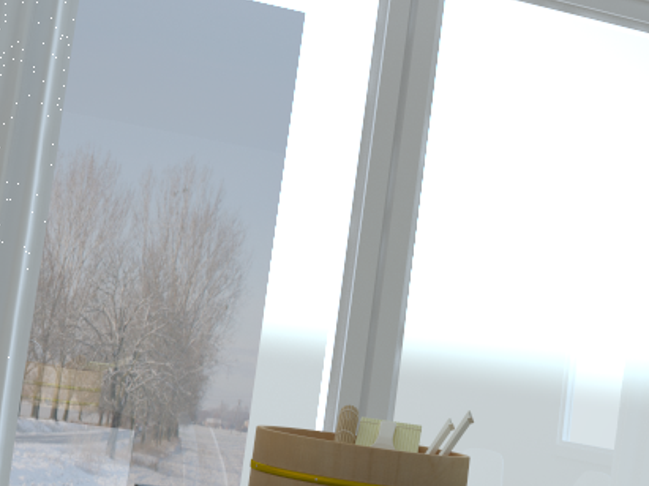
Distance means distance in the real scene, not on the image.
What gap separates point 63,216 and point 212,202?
1.35ft

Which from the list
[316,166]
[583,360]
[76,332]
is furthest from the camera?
[583,360]

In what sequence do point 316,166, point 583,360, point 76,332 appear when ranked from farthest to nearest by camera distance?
point 583,360
point 316,166
point 76,332

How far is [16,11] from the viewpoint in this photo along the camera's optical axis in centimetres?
346

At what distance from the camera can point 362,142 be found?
3.98 metres

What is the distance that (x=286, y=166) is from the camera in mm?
3903

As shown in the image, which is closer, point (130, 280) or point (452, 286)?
point (130, 280)

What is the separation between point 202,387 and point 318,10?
1.11 metres

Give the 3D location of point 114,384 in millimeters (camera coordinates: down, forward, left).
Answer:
(370, 3698, 554)

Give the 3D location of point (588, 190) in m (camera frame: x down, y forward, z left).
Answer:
(-0.16, 4.27, -0.80)

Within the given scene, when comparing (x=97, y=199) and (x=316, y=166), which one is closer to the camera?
(x=97, y=199)

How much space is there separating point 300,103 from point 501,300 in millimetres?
841

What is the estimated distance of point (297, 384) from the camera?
389 cm

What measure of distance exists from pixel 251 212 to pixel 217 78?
0.38 metres

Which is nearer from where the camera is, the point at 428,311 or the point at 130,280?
the point at 130,280

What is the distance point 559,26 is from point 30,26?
165 centimetres

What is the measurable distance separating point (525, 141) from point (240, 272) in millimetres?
981

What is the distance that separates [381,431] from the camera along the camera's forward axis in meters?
2.62

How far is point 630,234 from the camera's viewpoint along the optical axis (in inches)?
170

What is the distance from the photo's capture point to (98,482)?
3673 mm

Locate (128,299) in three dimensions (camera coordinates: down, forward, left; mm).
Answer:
(148, 3719, 521)

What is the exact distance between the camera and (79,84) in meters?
3.68

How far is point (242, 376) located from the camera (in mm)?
3833
